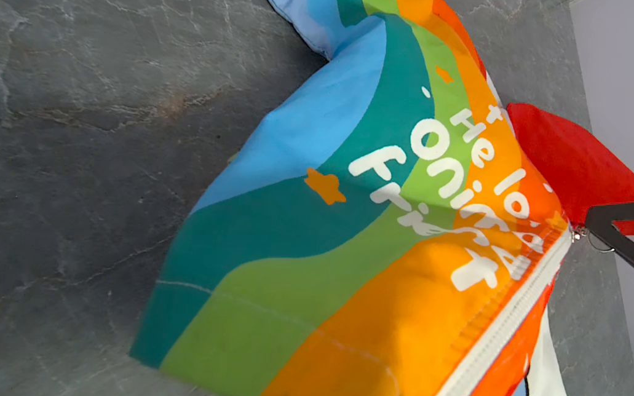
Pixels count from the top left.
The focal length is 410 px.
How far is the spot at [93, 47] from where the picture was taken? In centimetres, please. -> 20.6 cm.
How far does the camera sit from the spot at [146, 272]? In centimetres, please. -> 19.9 cm.
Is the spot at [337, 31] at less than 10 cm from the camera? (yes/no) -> No.
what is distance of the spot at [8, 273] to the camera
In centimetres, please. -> 17.2 cm.
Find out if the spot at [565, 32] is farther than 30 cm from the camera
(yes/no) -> Yes.
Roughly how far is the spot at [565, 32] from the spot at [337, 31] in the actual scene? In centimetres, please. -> 56.0 cm.
